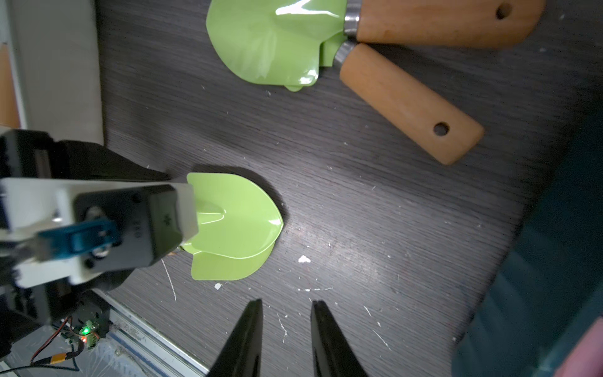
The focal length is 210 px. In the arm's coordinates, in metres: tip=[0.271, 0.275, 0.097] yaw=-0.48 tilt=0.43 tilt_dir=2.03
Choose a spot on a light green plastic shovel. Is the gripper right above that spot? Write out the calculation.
Light green plastic shovel: pixel (239, 219)
Spot straight below the gripper: (328, 235)
Error right in the image: about -0.079 m
Error up in the image: about 0.005 m
Image right, in the arm's axes = (cos(yaw), sin(yaw)) = (cos(-0.48), sin(-0.48)) = (0.887, -0.462)
Image up, in the arm's axes = (-sin(yaw), cos(yaw)) = (0.462, 0.887)
Move = error right * image right + error up * image up = -0.079 * (0.887, -0.462) + 0.005 * (0.462, 0.887) = (-0.068, 0.041) m
Target = tip + move = (0.271, 0.275) + (-0.068, 0.041) = (0.203, 0.316) m
Length of the move = sqrt((-0.068)^2 + 0.041^2) = 0.079 m
Lined up (within 0.02 m)? 0.079 >= 0.02, so no
